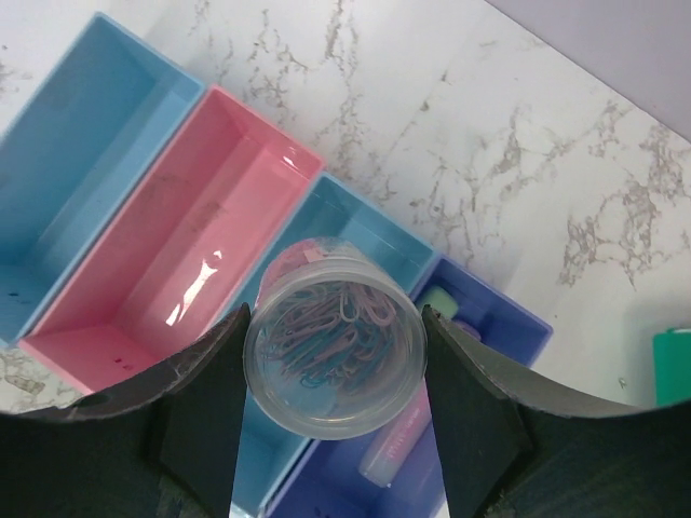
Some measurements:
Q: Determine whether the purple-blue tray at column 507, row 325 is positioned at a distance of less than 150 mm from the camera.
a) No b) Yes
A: a
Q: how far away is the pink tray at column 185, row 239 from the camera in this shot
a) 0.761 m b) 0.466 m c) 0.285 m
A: c
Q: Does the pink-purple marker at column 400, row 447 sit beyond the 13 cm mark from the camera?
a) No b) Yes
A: b
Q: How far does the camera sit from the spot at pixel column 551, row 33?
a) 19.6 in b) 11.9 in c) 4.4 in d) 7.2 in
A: b
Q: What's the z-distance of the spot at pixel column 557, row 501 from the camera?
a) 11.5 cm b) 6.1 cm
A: b
